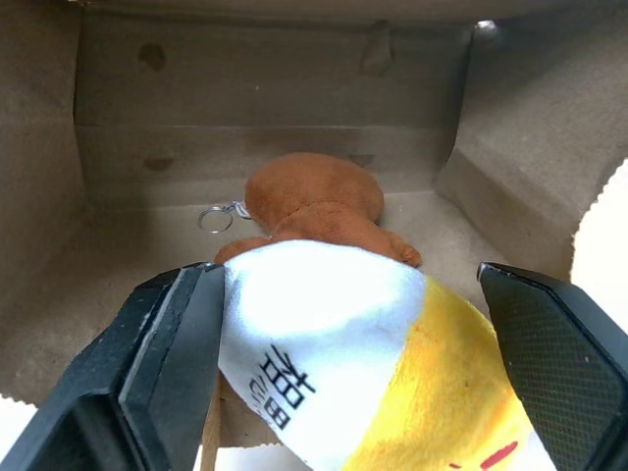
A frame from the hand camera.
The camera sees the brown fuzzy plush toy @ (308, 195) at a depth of 164 mm.
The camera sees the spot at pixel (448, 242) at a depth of 183 mm.
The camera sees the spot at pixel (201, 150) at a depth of 186 mm.
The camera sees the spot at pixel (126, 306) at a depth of 71 mm.
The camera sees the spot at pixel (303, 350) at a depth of 87 mm.
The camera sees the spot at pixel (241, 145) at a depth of 190 mm.
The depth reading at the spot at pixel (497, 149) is 170 mm.
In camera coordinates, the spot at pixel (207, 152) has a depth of 187 mm.
